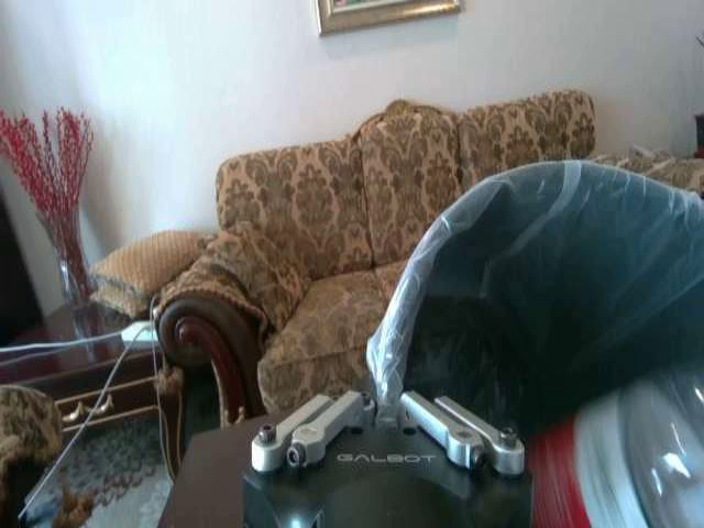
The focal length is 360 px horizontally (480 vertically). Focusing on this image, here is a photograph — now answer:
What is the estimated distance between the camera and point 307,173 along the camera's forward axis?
70.86 inches

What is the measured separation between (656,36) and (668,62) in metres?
0.153

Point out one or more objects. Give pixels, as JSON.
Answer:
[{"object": "liner", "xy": [387, 364]}]

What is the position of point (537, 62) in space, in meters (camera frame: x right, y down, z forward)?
(1.074, -0.926, 2.137)

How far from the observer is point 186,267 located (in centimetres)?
166.7

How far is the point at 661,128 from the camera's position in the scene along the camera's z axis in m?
2.306

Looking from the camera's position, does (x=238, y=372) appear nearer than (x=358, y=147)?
Yes

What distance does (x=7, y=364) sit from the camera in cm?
144.9

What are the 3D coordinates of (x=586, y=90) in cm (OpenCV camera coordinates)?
(141.3, -82.1, 219.9)

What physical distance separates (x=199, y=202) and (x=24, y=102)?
36.18 inches

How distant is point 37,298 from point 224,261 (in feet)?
4.753

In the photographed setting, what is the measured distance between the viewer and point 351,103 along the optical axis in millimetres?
2053

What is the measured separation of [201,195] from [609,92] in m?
2.521

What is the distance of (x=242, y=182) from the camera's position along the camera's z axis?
5.791 ft

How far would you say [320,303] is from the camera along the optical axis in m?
1.534

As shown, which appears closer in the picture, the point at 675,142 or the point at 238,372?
the point at 238,372

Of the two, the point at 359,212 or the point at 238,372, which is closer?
the point at 238,372

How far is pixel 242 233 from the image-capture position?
1.499 m
